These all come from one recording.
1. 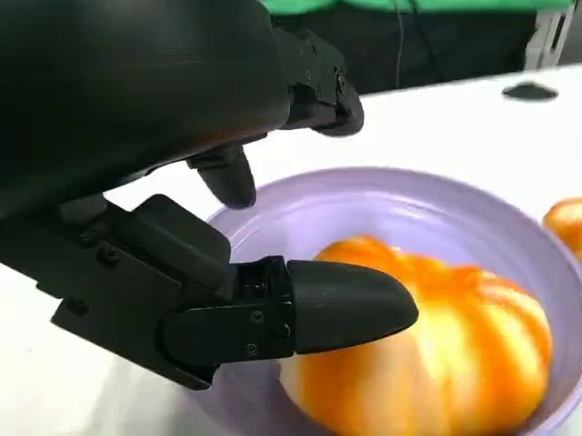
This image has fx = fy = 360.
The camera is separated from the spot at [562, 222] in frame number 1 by 19.0 cm.
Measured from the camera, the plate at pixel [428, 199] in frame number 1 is 23.5 cm away.
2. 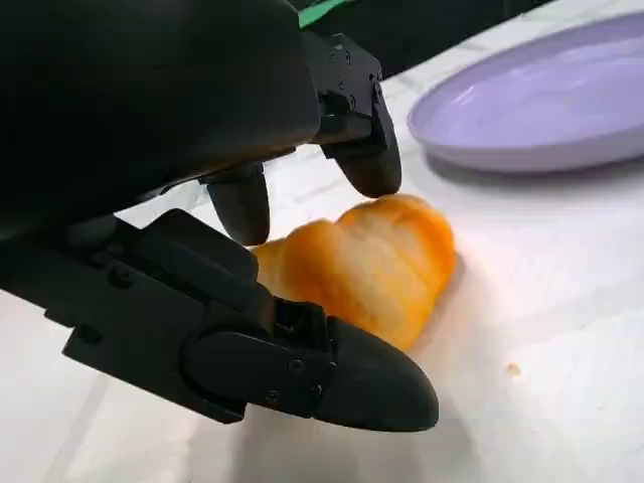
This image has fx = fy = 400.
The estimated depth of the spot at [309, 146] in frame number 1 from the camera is 37.5 cm.
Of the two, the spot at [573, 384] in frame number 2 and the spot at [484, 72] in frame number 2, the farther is the spot at [484, 72] in frame number 2.
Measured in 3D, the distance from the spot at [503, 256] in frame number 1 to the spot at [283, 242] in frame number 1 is 12.7 cm.
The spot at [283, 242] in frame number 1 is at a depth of 23.2 cm.
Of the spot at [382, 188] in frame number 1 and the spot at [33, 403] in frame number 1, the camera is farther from the spot at [382, 188] in frame number 1.
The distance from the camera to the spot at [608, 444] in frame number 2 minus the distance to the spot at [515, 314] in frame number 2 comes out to -4.4 cm.
